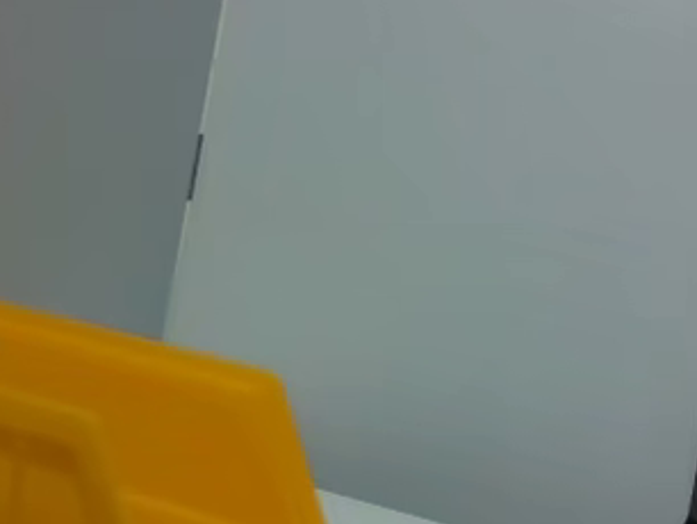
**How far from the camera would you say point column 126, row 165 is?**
81.5 cm

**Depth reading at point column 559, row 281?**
89.7 cm

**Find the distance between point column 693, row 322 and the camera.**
89.4 cm

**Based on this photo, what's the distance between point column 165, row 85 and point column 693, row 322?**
35.9 cm

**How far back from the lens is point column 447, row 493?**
91.1 cm

